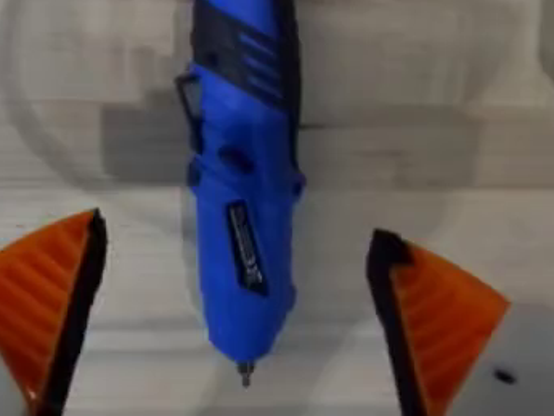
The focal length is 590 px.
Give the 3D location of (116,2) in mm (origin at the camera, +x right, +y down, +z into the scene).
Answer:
(-73, -93, 260)

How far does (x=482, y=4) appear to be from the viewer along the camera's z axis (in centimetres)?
28.5

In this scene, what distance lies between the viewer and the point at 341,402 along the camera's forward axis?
37.5 centimetres

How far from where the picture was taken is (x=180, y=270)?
12.60 inches

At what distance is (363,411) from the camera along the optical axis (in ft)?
1.248

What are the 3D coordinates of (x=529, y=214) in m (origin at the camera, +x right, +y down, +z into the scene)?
(0.138, 0.004, 0.336)

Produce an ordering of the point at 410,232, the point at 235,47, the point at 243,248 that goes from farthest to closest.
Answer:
1. the point at 410,232
2. the point at 243,248
3. the point at 235,47

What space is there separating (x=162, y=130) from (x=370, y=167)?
10.9 cm

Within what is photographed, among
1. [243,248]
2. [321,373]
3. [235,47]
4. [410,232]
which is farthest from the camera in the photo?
[321,373]

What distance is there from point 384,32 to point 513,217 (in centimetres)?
12.9

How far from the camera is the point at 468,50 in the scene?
0.961 feet

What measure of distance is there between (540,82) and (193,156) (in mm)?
177

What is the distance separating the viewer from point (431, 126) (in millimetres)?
306

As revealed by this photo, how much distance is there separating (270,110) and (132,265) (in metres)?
0.123

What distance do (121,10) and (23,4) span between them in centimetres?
4.3

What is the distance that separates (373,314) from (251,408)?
9.8 centimetres

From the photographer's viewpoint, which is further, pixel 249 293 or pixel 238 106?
pixel 249 293

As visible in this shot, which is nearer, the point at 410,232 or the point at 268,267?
the point at 268,267

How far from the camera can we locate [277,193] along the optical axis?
268 millimetres

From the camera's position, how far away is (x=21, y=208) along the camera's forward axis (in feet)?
0.960

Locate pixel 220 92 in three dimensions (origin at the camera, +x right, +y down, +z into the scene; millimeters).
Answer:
(-24, -49, 249)

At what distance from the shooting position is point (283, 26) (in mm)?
244

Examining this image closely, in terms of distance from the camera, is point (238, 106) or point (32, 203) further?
point (32, 203)
